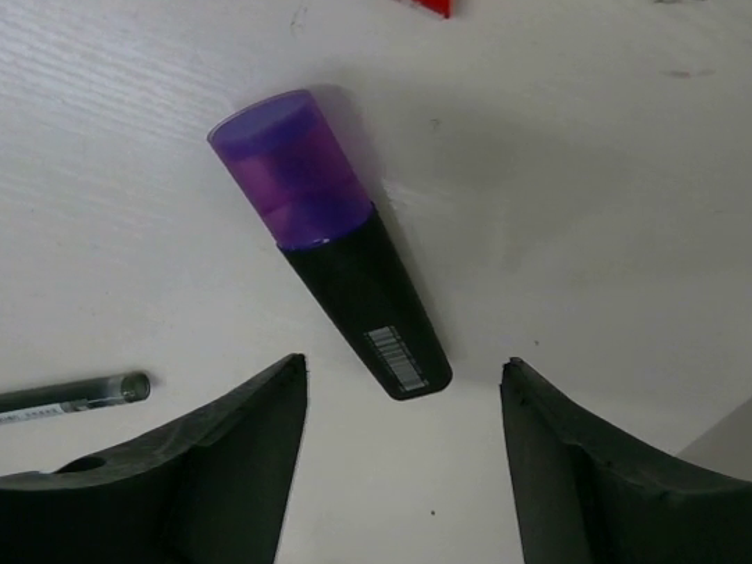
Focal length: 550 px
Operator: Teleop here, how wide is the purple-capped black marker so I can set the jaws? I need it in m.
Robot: 0.026 metres
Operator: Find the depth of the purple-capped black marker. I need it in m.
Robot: 0.120 metres
